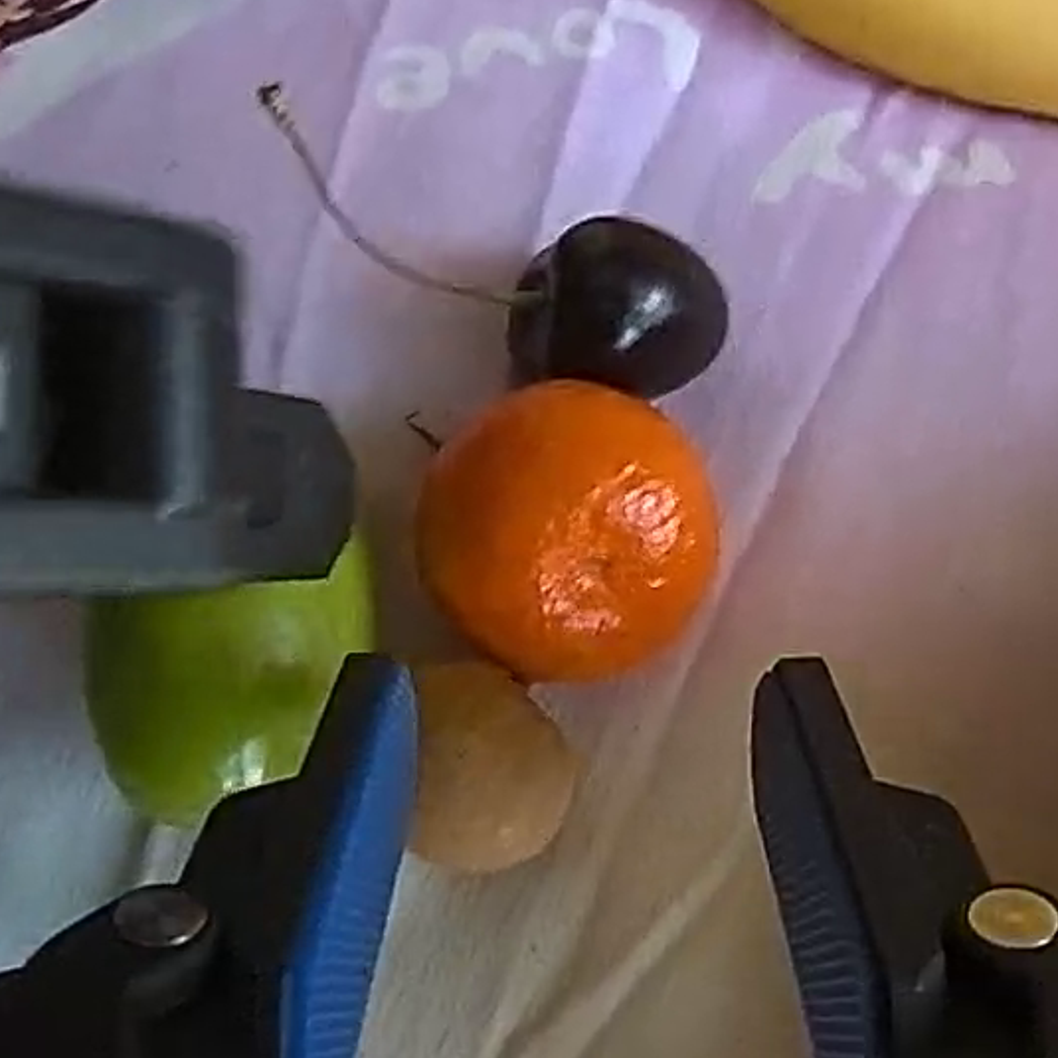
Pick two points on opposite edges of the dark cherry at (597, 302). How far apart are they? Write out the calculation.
Actual size ≈ 2.9 cm
Endpoints: (514, 292), (726, 319)
Apparent size = √((726 − 514)² + (319 − 292)²) = 214 px
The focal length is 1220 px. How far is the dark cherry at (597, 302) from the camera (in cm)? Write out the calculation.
Depth = focal length × actual size / apparent size = 1220 × 2.9 / 214 = 16.5 cm
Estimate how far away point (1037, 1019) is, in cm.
6.8
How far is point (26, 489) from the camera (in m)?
0.06
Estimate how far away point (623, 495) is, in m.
0.14
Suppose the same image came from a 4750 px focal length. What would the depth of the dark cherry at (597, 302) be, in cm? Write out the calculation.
Depth = focal length × actual size / apparent size = 4750 × 2.9 / 214 = 64.4 cm
